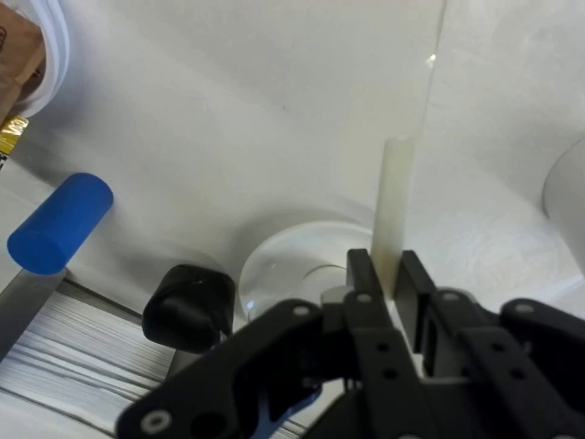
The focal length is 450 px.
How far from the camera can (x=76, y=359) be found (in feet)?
0.993

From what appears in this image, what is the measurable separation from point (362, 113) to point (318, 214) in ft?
0.232

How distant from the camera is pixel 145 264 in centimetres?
31.9

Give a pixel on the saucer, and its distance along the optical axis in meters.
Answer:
(289, 253), 0.281 meters

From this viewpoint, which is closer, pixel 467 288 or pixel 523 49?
pixel 523 49

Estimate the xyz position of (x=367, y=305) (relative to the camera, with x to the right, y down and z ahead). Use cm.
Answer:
(2.1, 2.4, 12.4)

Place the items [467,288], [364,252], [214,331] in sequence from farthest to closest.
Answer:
[467,288] → [214,331] → [364,252]

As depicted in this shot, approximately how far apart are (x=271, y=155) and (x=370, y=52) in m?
0.079

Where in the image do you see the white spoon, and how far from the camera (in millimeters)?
(393,195), 148 millimeters

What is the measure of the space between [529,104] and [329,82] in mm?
105

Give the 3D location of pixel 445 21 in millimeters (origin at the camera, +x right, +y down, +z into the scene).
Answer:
(73, -95, 212)

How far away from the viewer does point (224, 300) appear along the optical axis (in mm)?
297

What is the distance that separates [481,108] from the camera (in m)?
0.234

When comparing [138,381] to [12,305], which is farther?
[138,381]

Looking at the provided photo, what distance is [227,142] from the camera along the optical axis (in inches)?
10.22

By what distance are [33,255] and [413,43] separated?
224 millimetres

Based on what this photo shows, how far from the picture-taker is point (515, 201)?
263 mm

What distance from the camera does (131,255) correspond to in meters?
0.316

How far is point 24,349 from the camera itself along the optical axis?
0.287m
